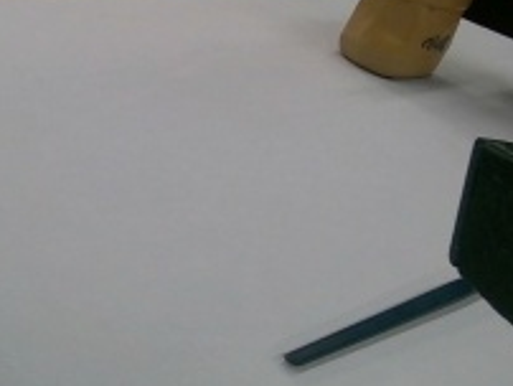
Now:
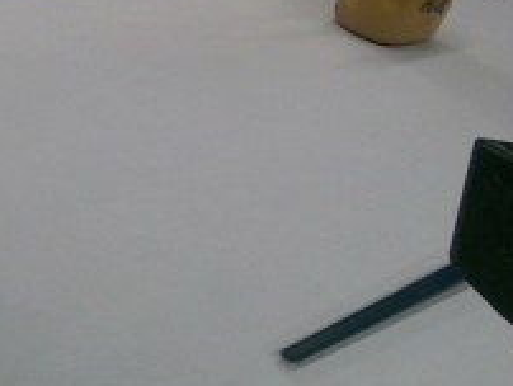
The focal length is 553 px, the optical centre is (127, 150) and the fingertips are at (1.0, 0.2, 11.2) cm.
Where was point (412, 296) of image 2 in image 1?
[413, 310]
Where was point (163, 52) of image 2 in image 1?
[173, 72]
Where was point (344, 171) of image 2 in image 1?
[346, 193]
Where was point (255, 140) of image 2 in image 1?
[260, 161]
